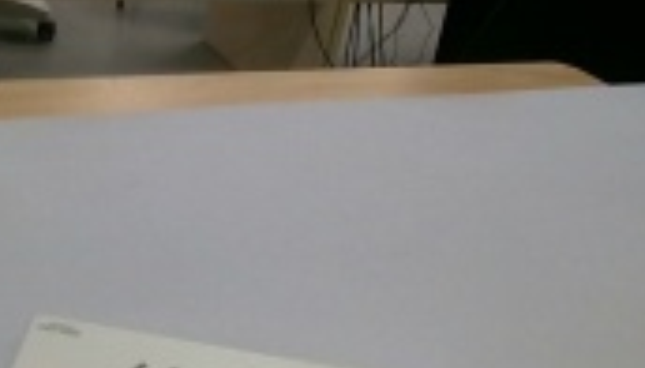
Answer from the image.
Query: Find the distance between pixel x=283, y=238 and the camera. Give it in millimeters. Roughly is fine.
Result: 413
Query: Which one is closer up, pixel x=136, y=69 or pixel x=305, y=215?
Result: pixel x=305, y=215
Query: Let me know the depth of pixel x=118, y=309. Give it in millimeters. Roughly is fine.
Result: 336
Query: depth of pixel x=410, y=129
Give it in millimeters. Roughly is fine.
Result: 572
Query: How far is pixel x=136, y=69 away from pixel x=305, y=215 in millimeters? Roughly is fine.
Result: 1608
